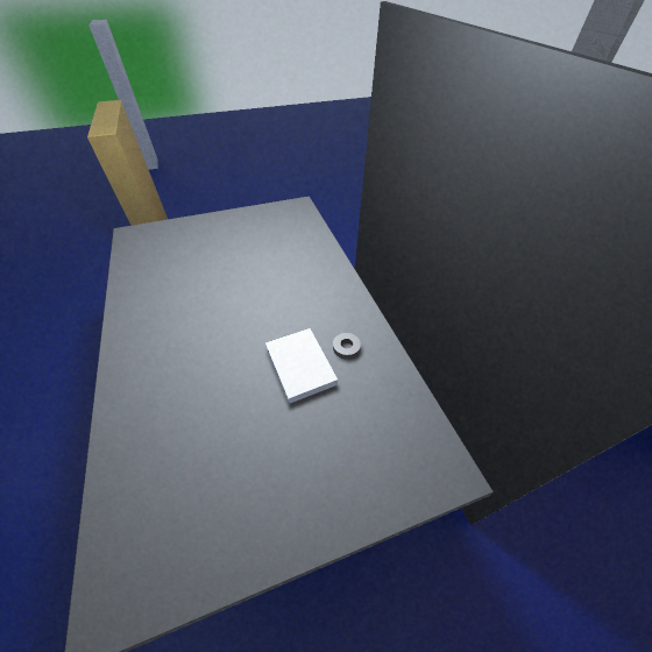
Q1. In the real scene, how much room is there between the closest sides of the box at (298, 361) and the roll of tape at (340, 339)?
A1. Around 3 centimetres.

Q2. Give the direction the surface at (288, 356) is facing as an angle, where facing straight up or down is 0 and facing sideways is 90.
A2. Around 0 degrees.

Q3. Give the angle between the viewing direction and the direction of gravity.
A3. Around 41 degrees.

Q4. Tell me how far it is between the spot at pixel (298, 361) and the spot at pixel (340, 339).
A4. Around 13 centimetres.

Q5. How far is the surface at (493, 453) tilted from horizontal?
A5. Around 90 degrees.

